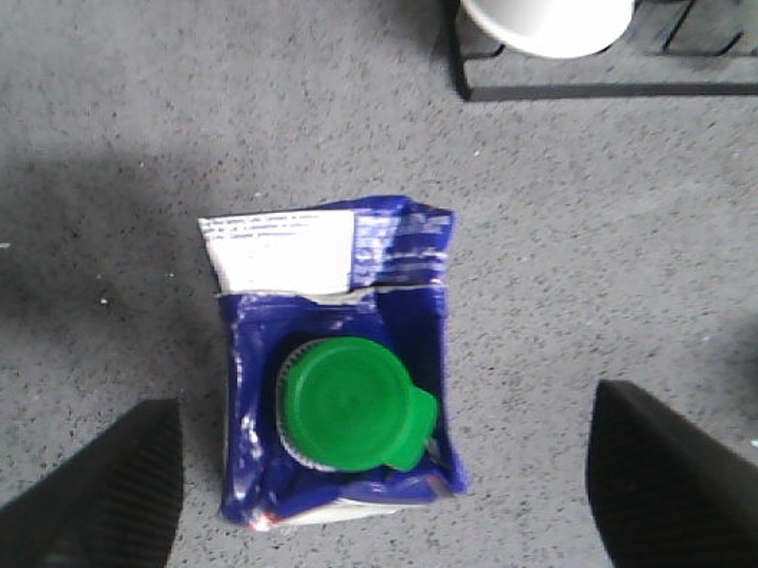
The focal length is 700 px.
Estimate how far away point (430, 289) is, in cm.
18.2
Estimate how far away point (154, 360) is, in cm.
35.7
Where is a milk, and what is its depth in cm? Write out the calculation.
Location: (337, 360)
Edges: (227, 370), (445, 354)
Apparent size = √((445 − 227)² + (370 − 354)²) = 219 px
Actual size ≈ 5.4 cm
Depth = focal length × actual size ÷ apparent size = 700 × 5.4 ÷ 219 = 17.3 cm
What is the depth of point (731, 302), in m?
0.414
